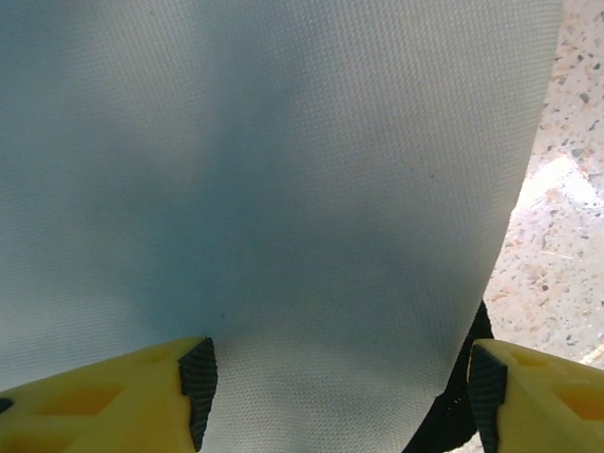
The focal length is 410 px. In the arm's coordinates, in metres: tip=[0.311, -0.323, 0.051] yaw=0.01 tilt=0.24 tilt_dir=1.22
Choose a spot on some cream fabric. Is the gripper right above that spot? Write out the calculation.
Cream fabric: at (260, 167)
Where the gripper would land: (336, 339)
Error right in the image ~ -0.017 m
Error up in the image ~ 0.042 m
Image right, in the arm's axes = (cos(yaw), sin(yaw)) = (cos(0.01), sin(0.01)) = (1.000, 0.010)
Image up, in the arm's axes = (-sin(yaw), cos(yaw)) = (-0.010, 1.000)
Move = error right * image right + error up * image up = -0.017 * (1.000, 0.010) + 0.042 * (-0.010, 1.000) = (-0.017, 0.042) m
Target = tip + move = (0.311, -0.323) + (-0.017, 0.042) = (0.294, -0.281) m
Length of the move = sqrt((-0.017)**2 + 0.042**2) = 0.045 m
Lined up (within 0.02 m)? 0.045 >= 0.02, so no
